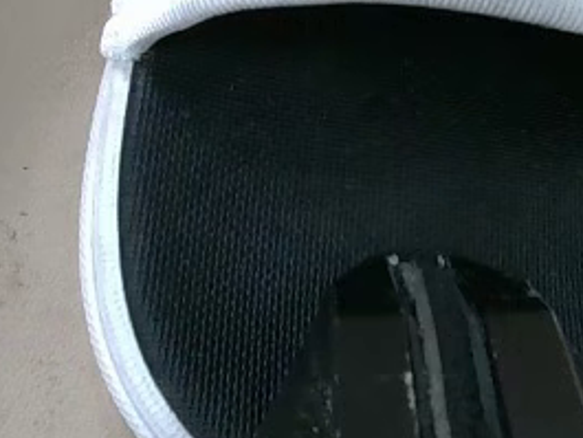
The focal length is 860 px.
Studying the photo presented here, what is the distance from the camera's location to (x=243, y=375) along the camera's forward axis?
92 millimetres

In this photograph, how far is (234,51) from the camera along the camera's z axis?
3.87 inches

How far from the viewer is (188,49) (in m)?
0.097

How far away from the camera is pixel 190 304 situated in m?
0.092

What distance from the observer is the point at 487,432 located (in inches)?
2.44

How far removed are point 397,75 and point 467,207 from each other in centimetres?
1.8

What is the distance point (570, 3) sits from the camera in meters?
0.093

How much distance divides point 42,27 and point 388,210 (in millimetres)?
57

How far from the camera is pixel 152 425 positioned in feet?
0.317

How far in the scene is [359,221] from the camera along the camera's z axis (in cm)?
9.7

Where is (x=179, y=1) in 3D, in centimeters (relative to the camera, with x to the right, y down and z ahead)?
(-1.1, -2.2, 8.8)

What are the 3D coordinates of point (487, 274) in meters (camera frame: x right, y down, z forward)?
(0.018, 0.005, 0.080)

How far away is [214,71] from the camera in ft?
0.319

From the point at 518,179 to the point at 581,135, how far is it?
1.3cm

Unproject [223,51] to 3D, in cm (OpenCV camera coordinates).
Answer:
(-0.8, -1.9, 9.8)
